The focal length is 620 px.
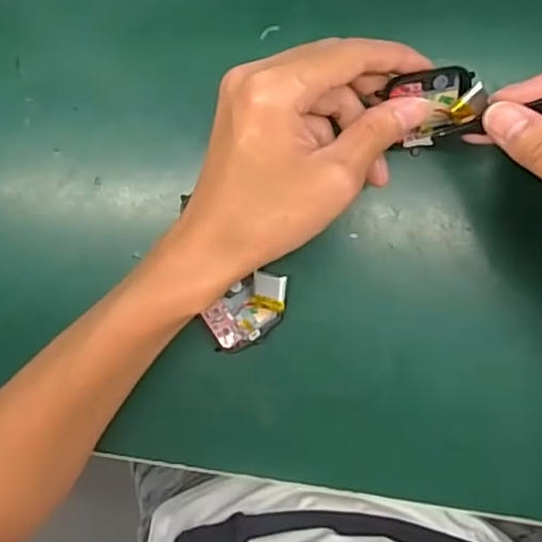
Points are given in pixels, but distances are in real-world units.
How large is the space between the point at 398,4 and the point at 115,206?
0.209m

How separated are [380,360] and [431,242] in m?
0.073

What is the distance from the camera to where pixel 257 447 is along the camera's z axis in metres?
0.383

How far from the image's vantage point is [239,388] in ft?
1.251

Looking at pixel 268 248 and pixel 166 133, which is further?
pixel 166 133

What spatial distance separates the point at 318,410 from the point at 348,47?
206 mm

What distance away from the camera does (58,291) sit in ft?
1.261

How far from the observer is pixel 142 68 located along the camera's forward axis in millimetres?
367

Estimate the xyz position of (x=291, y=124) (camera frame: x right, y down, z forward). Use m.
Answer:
(0.009, -0.064, 0.270)

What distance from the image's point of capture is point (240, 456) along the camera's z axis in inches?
15.09

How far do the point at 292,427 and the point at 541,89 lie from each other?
8.77 inches

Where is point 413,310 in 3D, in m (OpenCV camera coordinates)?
(0.078, 0.020, 0.375)

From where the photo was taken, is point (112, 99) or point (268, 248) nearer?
point (268, 248)

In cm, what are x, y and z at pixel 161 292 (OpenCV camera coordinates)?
(-5.2, 0.9, 29.4)

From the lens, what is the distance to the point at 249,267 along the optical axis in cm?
28.9

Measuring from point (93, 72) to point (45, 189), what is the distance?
8.0 centimetres

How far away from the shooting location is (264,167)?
0.273m

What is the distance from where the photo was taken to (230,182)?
27.9 cm

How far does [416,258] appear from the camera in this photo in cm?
37.3

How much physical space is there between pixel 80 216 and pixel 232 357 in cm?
12.6

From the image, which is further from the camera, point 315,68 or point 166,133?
point 166,133
